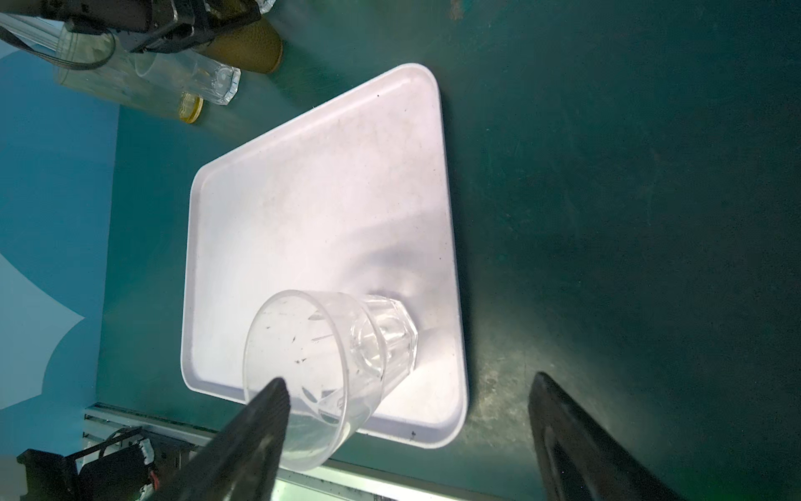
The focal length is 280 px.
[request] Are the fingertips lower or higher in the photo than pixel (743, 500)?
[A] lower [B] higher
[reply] B
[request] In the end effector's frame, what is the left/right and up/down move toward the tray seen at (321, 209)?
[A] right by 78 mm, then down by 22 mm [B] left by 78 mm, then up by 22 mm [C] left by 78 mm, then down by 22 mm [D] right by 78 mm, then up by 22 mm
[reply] C
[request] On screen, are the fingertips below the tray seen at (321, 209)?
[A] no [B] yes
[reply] B
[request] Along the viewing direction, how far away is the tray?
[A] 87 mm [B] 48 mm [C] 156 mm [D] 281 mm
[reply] D
